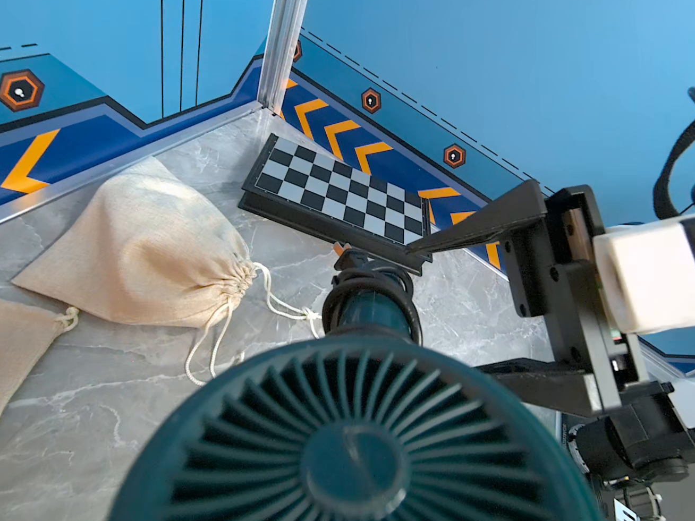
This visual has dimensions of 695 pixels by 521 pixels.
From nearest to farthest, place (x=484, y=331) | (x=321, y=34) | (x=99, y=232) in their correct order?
(x=99, y=232) < (x=484, y=331) < (x=321, y=34)

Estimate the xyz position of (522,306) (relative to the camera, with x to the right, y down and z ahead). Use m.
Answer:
(0.117, 0.028, 0.239)

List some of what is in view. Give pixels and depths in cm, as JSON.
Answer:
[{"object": "filled beige pouch", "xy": [147, 250], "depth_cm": 36.8}]

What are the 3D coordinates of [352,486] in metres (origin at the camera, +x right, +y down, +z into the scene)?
(0.001, 0.033, 0.058)

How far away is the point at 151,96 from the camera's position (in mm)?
546

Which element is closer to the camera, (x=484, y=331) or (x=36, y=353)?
(x=36, y=353)

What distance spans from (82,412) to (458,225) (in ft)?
1.197

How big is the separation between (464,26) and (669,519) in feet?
2.411

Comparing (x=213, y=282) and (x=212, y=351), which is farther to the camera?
(x=212, y=351)

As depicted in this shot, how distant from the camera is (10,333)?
0.344 metres

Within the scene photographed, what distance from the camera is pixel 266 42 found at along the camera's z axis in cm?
70.4

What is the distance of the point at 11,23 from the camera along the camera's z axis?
348 mm

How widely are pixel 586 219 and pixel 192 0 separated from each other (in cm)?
58.1

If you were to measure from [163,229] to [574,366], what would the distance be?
14.59 inches

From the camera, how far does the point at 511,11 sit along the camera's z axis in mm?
524

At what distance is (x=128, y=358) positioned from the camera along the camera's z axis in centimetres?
37.7

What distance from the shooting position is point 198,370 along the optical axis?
394 millimetres

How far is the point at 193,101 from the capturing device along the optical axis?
0.626 m
